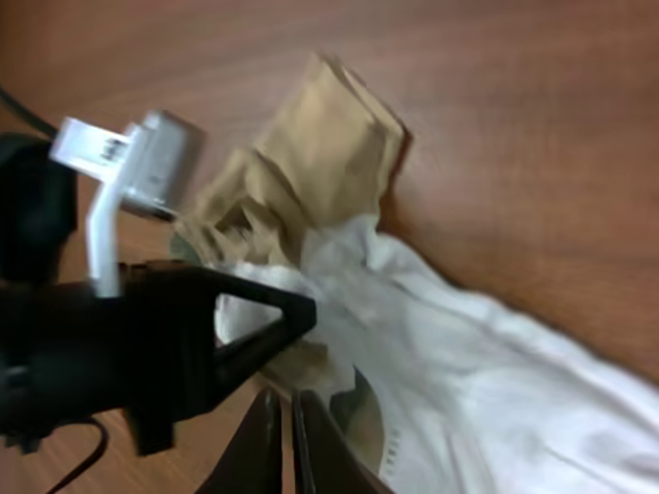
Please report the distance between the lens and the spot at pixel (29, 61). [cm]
Around 51.8cm.
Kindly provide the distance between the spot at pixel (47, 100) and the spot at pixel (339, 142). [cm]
roughly 41.5cm
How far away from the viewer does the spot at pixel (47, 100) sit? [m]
About 0.478m from the camera.
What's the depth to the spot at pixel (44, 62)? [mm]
About 489mm from the camera.
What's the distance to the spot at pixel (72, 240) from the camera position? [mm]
Around 422mm.
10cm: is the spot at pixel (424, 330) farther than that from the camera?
yes
